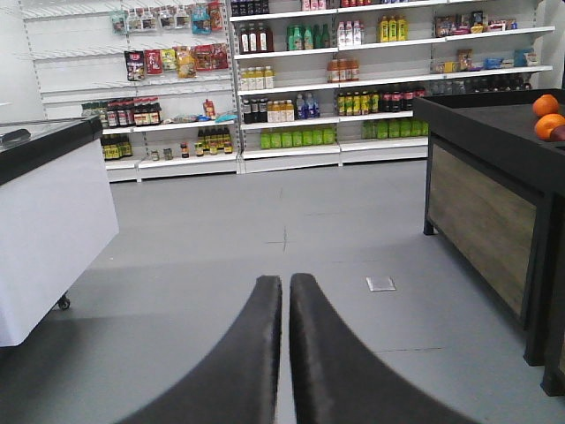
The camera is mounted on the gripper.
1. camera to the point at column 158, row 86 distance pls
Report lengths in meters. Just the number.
4.06
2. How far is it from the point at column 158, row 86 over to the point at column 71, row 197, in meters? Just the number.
2.75
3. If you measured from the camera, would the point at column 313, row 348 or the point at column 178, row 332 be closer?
point at column 313, row 348
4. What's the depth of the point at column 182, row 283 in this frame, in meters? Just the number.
2.11
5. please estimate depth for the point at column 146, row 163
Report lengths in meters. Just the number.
3.96
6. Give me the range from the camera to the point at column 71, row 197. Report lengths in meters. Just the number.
1.54
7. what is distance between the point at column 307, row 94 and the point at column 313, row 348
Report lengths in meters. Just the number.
4.04
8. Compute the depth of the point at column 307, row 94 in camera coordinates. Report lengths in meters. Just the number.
3.99
